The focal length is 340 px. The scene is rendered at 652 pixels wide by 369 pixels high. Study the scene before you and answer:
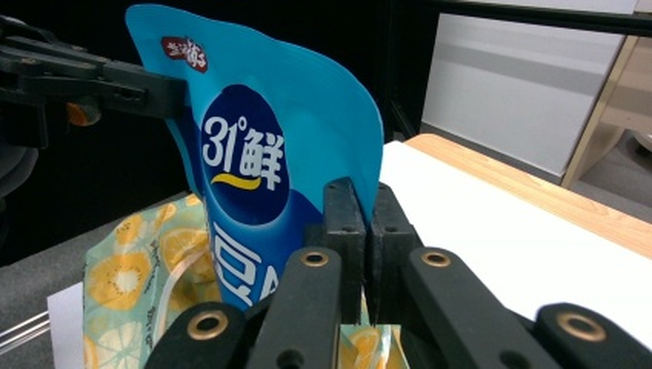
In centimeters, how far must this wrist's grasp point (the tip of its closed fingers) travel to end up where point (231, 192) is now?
8.1

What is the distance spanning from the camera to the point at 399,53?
1.364 meters

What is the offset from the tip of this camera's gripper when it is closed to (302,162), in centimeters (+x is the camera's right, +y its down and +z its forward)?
(-1.8, -1.5, 1.7)

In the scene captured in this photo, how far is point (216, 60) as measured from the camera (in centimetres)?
15.5

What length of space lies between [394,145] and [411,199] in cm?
14.1

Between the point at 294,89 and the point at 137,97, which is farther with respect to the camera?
the point at 137,97

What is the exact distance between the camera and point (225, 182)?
171 mm

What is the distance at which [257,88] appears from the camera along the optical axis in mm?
136

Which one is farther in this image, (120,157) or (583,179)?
(583,179)

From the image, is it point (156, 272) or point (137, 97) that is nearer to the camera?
point (137, 97)

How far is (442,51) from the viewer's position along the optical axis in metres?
1.503

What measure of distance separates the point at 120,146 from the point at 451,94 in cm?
138.2

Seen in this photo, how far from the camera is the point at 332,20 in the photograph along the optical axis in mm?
1293

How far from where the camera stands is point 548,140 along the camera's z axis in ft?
4.295

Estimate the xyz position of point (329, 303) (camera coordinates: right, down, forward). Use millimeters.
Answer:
(1, 20, 56)

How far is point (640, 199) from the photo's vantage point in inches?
50.84

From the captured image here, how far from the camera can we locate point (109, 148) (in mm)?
1110

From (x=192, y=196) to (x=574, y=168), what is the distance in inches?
57.74

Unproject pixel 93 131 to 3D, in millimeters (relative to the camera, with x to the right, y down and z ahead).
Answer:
(-740, -169, 1056)

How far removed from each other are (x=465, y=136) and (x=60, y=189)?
163.3cm

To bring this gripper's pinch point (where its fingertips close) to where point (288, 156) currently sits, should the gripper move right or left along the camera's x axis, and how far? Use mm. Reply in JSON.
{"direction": "left", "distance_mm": 24}

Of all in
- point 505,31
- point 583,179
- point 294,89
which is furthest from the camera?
point 583,179

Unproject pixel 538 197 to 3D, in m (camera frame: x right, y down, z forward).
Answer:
(0.286, 0.018, 0.444)

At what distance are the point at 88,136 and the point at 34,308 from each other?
0.590m

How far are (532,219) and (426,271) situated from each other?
15.72 inches

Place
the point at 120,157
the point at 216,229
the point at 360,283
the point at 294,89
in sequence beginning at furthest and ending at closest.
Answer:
the point at 120,157, the point at 216,229, the point at 294,89, the point at 360,283

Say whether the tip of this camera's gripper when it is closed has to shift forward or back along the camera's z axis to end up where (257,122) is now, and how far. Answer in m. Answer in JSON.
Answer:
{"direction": "forward", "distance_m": 0.034}
